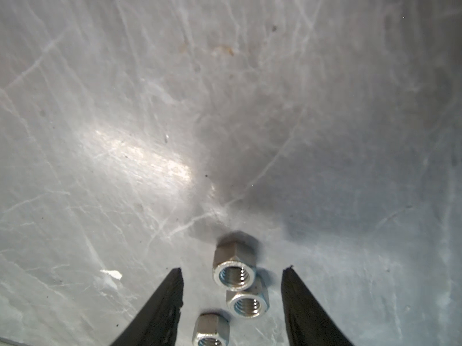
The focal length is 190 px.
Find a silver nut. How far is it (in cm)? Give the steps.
Pixel: (212, 330)
Edges: (194, 329), (229, 329)
Apparent size = 229 − 194 = 35 px
Real size ≈ 2.5 cm
Distance from the camera = focal length × real size / apparent size = 190 × 2.5 / 35 = 13.6 cm
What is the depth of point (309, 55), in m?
0.07
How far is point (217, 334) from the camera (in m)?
0.13
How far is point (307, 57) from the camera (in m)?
0.08
